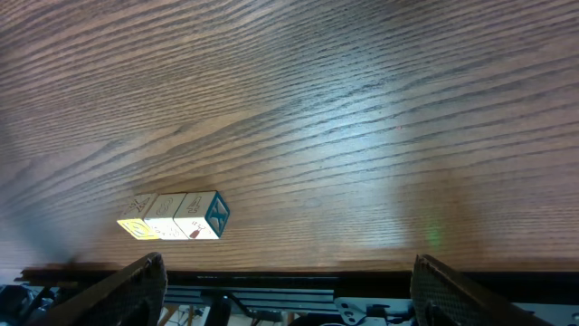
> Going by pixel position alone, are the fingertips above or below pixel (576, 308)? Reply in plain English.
In the photo, the fingertips are above pixel (576, 308).
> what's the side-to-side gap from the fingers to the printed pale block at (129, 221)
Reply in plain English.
To line the gripper up with the printed pale block at (129, 221), it needs to move 0.139 m left.
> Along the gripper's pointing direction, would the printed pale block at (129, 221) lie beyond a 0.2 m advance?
no
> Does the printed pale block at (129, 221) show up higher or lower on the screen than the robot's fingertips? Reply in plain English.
In the picture, the printed pale block at (129, 221) appears higher than the robot's fingertips.
